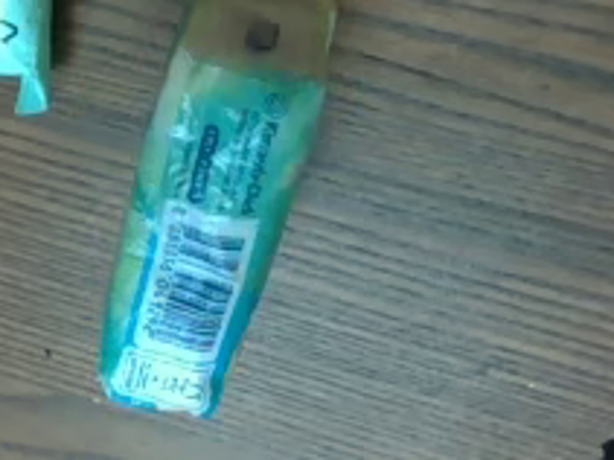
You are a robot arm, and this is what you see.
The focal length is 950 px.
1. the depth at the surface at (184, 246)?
163 mm
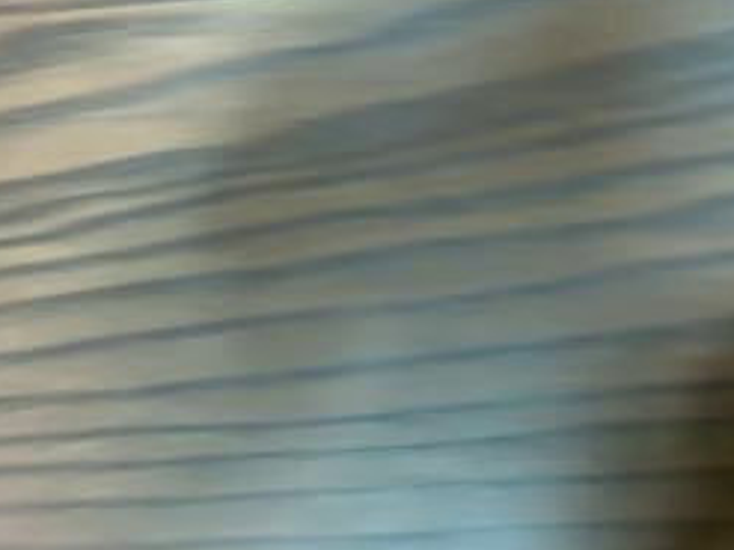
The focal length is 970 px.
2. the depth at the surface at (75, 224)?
172 mm
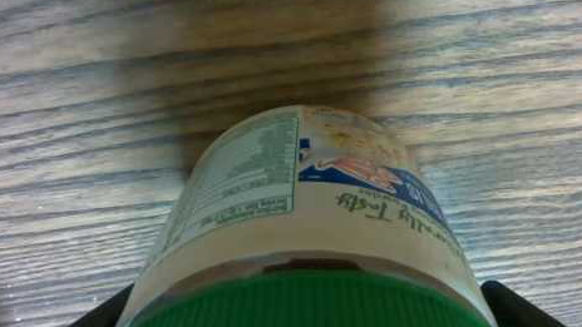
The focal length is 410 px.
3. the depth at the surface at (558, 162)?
112 mm
